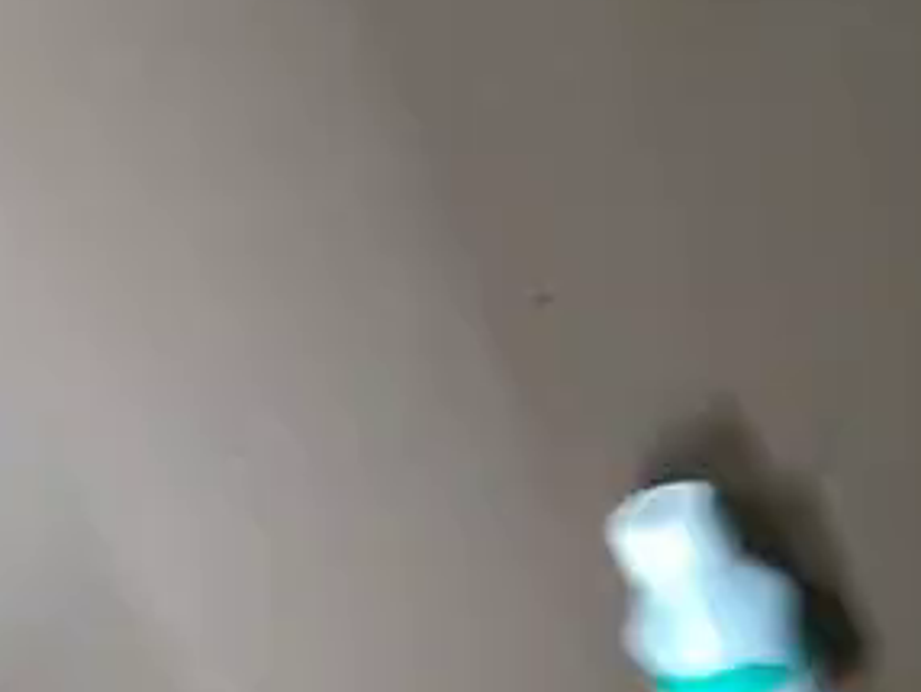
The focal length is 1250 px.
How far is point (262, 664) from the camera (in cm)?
40.9
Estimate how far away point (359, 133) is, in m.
0.354
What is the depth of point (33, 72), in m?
0.352
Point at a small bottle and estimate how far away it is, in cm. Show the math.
Position in the image: (716, 638)
Opposite edges: (652, 678), (797, 623)
Size in pixels = sqrt((797 - 652)^2 + (678 - 623)^2) = 155 px
Actual size ≈ 4.4 cm
Distance from the camera = focal length * actual size / size in pixels = 1250 * 4.4 / 155 = 35.5 cm
